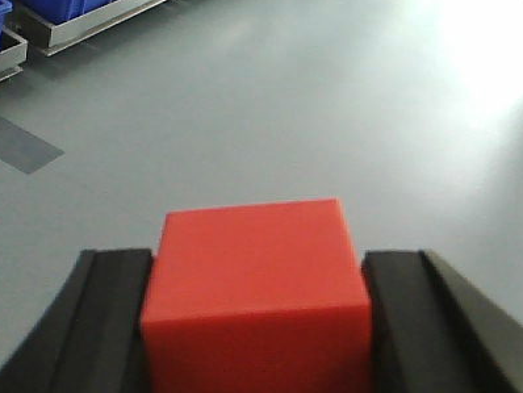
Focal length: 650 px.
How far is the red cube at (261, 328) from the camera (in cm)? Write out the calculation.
Physical size ~ 3.2 cm
Edges: (142, 330), (369, 327)
Size in the image = sqrt((369 - 142)**2 + (330 - 327)**2) = 227 px
Distance = focal length * physical size / size in the image = 650 * 3.2 / 227 = 9.2 cm
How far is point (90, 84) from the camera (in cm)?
214.0
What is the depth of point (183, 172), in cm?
182.6
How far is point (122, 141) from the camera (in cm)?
190.4
